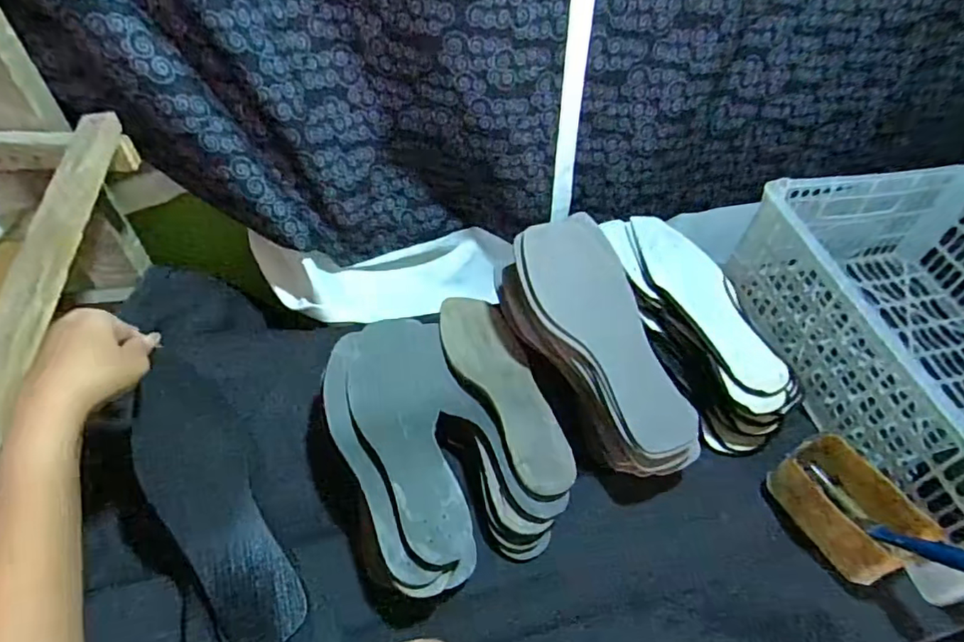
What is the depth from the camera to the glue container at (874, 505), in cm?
52.4
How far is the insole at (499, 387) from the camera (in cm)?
54.8
